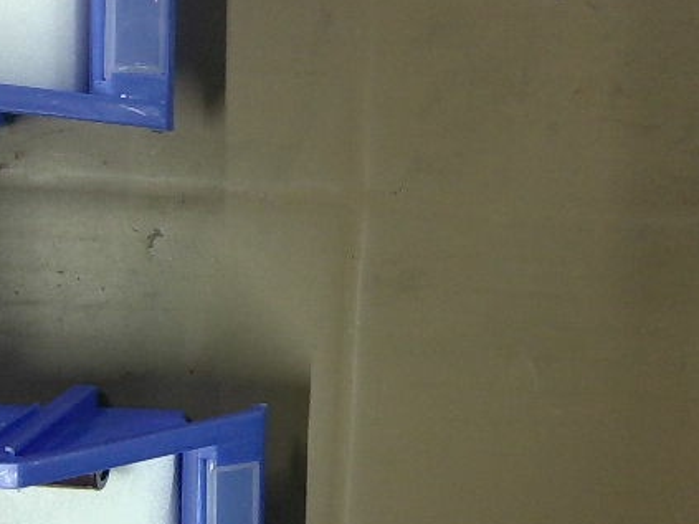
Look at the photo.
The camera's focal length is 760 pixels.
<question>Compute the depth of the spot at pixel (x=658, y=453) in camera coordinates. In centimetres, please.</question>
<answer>46.0</answer>
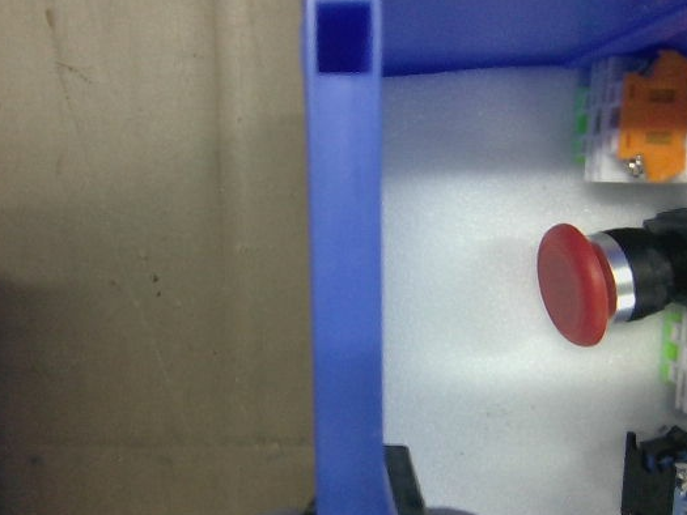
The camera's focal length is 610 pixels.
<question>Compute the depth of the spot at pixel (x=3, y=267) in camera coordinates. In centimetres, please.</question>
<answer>25.1</answer>
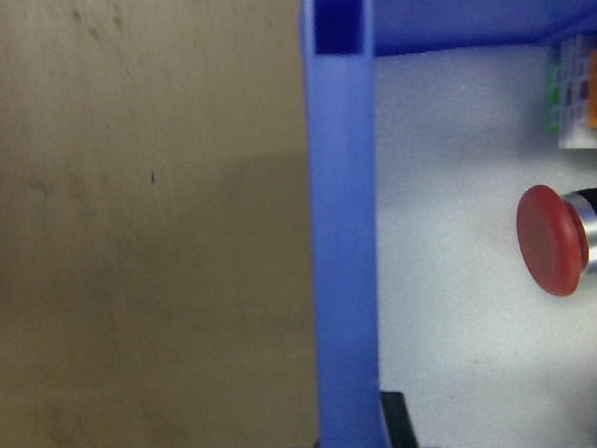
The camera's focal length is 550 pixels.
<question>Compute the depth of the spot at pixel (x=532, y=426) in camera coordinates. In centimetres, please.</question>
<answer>27.9</answer>
